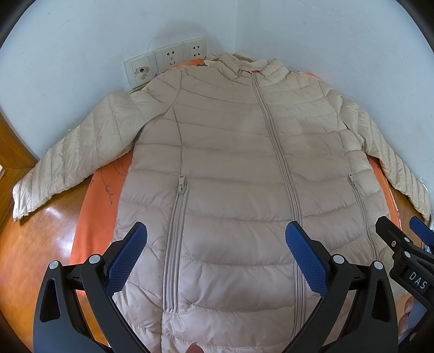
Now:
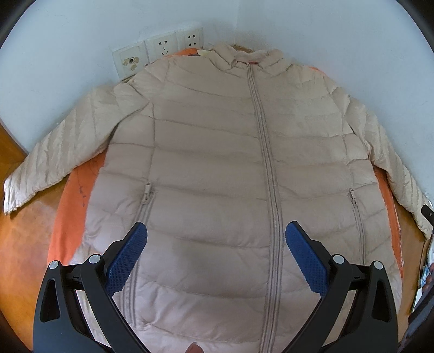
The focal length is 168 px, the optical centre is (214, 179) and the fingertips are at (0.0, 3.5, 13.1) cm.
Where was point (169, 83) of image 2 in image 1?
[184, 91]
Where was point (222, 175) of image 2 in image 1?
[245, 166]
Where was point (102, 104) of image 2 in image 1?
[123, 110]
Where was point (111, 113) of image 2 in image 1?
[134, 117]
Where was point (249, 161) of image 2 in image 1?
[264, 155]
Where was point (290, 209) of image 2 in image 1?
[303, 191]
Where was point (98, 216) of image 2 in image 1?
[132, 210]
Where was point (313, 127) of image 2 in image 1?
[313, 125]
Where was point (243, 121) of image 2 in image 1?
[254, 123]
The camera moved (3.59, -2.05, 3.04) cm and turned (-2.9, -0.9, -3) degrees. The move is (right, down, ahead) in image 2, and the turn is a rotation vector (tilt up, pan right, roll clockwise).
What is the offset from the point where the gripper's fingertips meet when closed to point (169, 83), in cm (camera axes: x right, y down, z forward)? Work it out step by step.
In image 1: (184, 91)
Lens distortion: too large to triangulate
Estimated depth ≈ 25.6 cm
Right of the camera ≈ -8.0 cm
Down from the camera ≈ -17.2 cm
Offset = (right, down, depth) − fingertips = (-8.0, -17.2, 25.6) − (0.0, 3.5, 13.1) = (-8.0, -20.7, 12.5) cm
Is that point where the fingertips would close? no
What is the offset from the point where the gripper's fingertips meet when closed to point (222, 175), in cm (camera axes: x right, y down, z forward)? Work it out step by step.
In image 1: (245, 166)
Lens distortion: small
Without the rotation = (245, 166) rotated by (2.9, 0.9, 3) degrees = (249, 159)
Disparity in x = 249 − 222 = 27 px
Pixels from centre = 249 − 214 = 35 px
Depth = (focal length × move right − pixels from centre × move ahead) ÷ disparity = (168 × 3.59 − 35 × 3.04) ÷ 27 = (603.12 − 106.4) ÷ 27 = 496.72 ÷ 27 = 18.4 cm
Right of the camera = (x − centre x) × depth ÷ focal length = (222 − 214) × 18.4 ÷ 168 = 0.9 cm
Down from the camera = (y − centre y) × depth ÷ focal length = (175 − 179) × 18.4 ÷ 168 = -0.4 cm
Offset = (right, down, depth) − fingertips = (0.9, -0.4, 18.4) − (0.0, 3.5, 13.1) = (0.9, -3.9, 5.3) cm
Is that point where the fingertips would close? no
